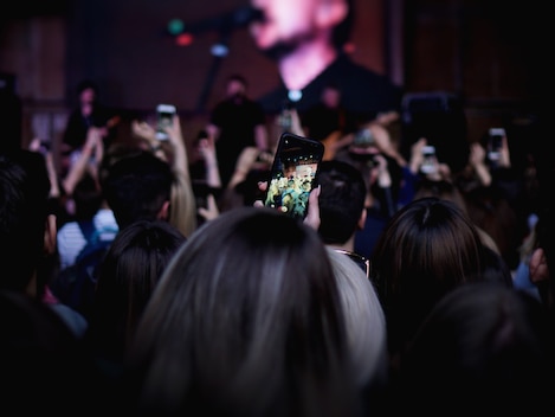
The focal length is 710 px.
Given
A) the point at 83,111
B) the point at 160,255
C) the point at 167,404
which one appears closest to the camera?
the point at 167,404

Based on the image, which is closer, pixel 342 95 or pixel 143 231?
pixel 143 231

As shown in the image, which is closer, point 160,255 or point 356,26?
point 160,255

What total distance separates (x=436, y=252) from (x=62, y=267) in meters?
1.96

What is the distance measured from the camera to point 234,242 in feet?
4.32

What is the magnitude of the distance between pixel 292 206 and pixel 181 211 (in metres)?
1.59

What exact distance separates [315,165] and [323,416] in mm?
945

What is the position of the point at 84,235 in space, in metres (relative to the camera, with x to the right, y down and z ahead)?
(-0.98, 0.14, 3.63)

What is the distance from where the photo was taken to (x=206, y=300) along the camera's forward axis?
1.28 metres

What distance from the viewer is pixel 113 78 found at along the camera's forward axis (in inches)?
341

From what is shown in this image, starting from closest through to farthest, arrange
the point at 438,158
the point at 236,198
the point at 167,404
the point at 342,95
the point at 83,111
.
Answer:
the point at 167,404 < the point at 236,198 < the point at 438,158 < the point at 83,111 < the point at 342,95

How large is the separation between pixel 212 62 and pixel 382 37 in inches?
86.8

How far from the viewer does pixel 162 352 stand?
127cm

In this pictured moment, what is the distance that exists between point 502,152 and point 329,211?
365 centimetres

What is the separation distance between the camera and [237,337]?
1257 millimetres

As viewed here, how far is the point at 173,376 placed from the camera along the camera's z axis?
1237 millimetres

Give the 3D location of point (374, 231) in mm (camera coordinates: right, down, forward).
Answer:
(484, 115, 3536)

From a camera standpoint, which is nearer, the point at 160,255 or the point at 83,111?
the point at 160,255

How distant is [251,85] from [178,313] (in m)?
7.84

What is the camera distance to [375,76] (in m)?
9.08

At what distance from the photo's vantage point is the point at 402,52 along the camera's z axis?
29.8 ft

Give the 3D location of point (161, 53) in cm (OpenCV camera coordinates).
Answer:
(-144, -192, 884)

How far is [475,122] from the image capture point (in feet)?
31.0
